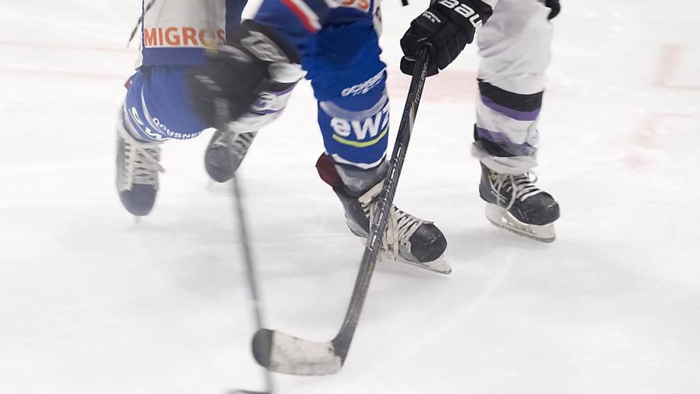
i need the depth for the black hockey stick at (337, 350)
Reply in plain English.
Looking through the camera, the black hockey stick at (337, 350) is about 3.19 metres away.
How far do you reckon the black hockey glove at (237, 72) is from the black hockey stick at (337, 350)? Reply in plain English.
distance from the black hockey glove at (237, 72) to the black hockey stick at (337, 350) is roughly 0.79 metres
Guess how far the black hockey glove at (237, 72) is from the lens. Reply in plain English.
The photo places the black hockey glove at (237, 72) at a depth of 3.07 metres.
